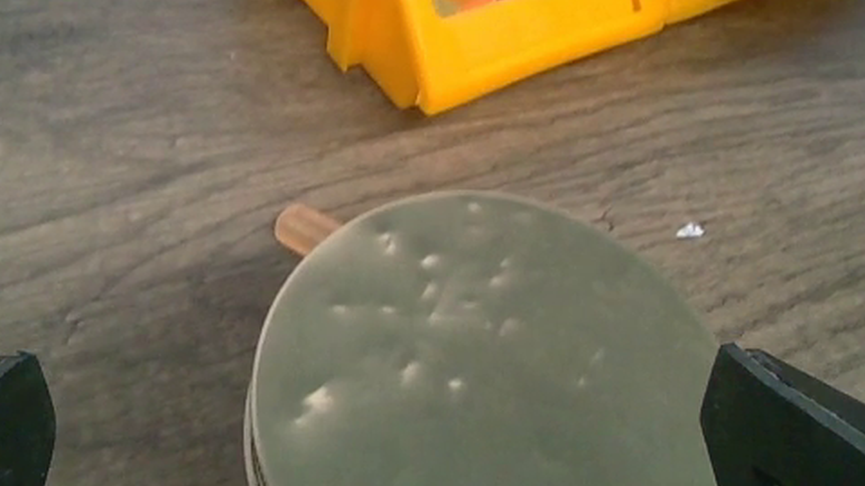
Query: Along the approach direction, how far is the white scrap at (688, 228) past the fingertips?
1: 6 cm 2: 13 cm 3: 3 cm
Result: 2
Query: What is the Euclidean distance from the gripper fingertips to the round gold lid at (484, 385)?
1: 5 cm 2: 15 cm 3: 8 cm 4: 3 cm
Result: 4
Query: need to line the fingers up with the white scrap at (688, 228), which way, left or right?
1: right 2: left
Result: 1
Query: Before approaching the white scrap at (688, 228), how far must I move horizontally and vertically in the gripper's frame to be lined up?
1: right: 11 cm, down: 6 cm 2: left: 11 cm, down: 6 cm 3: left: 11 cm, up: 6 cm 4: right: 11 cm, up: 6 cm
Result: 1
